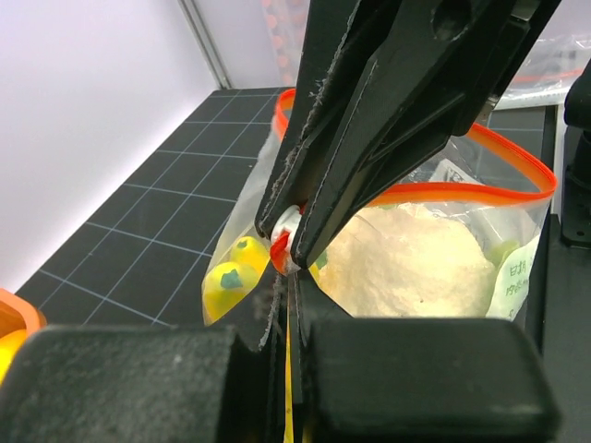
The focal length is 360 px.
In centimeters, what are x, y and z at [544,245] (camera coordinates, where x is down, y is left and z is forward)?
(2.4, -26.0, 37.6)

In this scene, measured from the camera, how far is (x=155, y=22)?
0.76m

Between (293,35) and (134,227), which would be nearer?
(134,227)

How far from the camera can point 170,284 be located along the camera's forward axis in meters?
0.49

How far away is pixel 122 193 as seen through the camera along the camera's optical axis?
2.278ft

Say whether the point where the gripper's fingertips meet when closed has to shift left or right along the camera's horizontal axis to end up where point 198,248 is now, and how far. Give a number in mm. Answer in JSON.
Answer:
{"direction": "left", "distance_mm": 139}

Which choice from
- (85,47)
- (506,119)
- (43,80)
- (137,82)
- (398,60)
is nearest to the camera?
(398,60)

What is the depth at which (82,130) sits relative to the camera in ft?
2.17

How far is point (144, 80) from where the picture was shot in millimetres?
753

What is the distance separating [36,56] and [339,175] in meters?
0.70

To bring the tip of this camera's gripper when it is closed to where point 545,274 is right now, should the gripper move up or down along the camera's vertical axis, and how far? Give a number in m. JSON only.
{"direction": "down", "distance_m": 0.033}

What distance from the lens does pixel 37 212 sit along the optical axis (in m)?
0.61

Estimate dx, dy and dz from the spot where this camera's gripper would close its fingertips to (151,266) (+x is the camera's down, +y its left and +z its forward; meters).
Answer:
(0.044, 0.208, 0.380)

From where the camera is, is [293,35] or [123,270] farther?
[293,35]

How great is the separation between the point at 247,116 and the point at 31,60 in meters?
0.37

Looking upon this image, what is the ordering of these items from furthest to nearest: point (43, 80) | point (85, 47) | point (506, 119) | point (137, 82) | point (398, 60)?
1. point (137, 82)
2. point (85, 47)
3. point (43, 80)
4. point (506, 119)
5. point (398, 60)

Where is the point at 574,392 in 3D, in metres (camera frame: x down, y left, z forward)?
(0.134, -0.220, 0.284)

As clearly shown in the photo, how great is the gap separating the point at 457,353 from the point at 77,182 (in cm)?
76.1

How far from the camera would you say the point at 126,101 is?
0.72 meters

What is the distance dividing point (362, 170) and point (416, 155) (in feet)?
0.12

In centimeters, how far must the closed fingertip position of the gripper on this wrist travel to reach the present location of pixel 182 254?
41.3

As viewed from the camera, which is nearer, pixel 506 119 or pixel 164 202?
pixel 506 119

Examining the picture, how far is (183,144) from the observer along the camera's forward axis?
0.76 meters

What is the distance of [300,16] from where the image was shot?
708 mm

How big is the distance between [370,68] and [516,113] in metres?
0.54

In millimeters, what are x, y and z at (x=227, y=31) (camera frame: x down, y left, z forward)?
(-439, 157, 824)

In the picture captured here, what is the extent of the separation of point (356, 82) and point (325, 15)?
0.02 m
